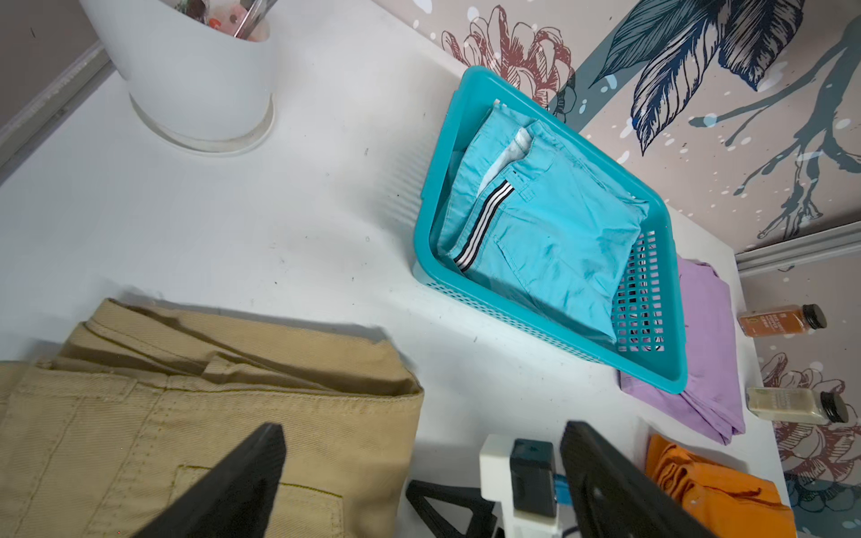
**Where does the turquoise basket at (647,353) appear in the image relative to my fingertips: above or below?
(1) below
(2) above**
(2) above

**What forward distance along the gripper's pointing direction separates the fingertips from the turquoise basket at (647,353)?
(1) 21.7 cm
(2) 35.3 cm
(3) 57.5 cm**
(1) 21.7 cm

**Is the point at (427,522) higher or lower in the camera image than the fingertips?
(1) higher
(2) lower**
(2) lower

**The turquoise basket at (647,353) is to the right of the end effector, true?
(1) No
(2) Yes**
(2) Yes

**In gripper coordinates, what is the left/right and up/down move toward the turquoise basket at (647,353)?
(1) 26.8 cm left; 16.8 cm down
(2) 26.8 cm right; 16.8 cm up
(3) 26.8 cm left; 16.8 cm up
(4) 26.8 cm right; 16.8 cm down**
(4) 26.8 cm right; 16.8 cm down

